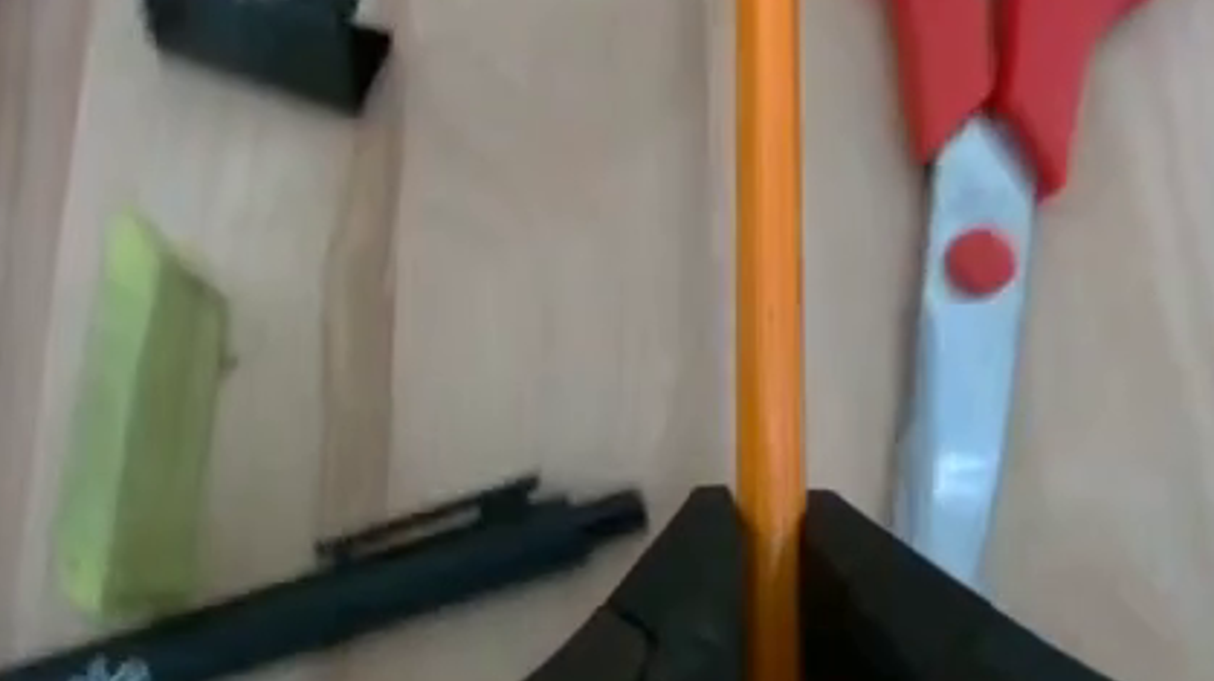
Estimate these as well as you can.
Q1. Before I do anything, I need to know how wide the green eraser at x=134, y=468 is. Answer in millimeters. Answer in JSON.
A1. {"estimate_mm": 18}

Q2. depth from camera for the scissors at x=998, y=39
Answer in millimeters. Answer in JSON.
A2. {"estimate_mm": 147}

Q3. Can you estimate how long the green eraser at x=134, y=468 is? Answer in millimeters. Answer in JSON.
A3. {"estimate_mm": 45}

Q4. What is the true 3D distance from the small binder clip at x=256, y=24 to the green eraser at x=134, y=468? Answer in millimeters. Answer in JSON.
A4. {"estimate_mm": 63}

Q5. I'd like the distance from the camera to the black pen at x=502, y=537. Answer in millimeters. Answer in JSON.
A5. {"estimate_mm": 121}

